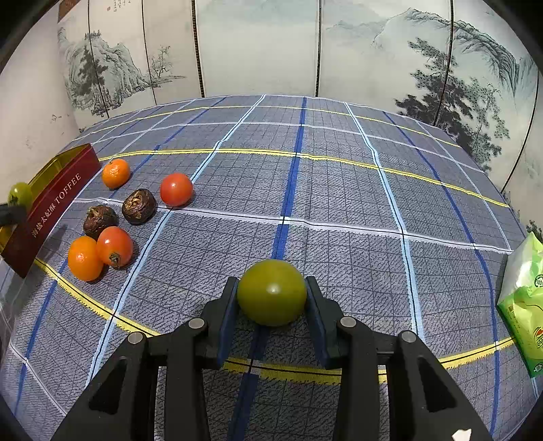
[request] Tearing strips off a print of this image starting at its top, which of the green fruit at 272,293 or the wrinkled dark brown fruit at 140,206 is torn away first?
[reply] the wrinkled dark brown fruit
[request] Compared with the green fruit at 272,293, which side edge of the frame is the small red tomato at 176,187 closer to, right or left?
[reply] left
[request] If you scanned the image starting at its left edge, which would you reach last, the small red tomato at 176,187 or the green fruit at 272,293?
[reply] the green fruit
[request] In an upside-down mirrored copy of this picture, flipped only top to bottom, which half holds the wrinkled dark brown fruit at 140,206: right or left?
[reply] left
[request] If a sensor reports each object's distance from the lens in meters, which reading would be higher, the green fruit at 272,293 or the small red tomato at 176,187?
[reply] the small red tomato
